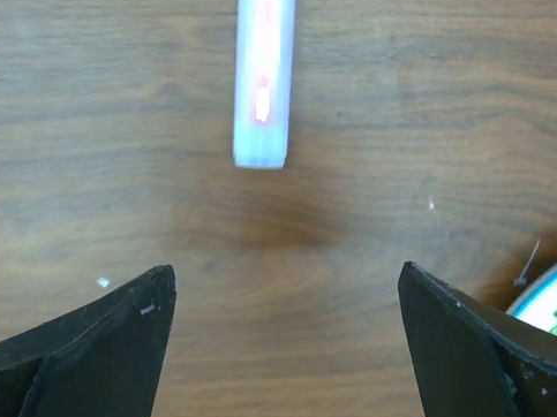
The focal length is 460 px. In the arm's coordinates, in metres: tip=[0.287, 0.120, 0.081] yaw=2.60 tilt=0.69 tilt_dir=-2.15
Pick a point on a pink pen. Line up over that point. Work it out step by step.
Pink pen: pixel (265, 16)
Going straight down, the gripper lands at: (282, 230)
Gap right in the picture ≈ -0.007 m
Gap up in the picture ≈ 0.093 m
Picture right, in the arm's axes = (cos(yaw), sin(yaw)) = (cos(2.60), sin(2.60)) = (-0.857, 0.516)
Picture up, in the arm's axes = (-sin(yaw), cos(yaw)) = (-0.516, -0.857)
Move = gap right × picture right + gap up × picture up = -0.007 × (-0.857, 0.516) + 0.093 × (-0.516, -0.857) = (-0.042, -0.083) m
New position = tip + move = (0.287, 0.120) + (-0.042, -0.083) = (0.245, 0.037) m
Length of the move = √((-0.042)² + (-0.083)²) = 0.093 m
Lined up to begin with (within 0.02 m)? 0.093 ≥ 0.02, so no
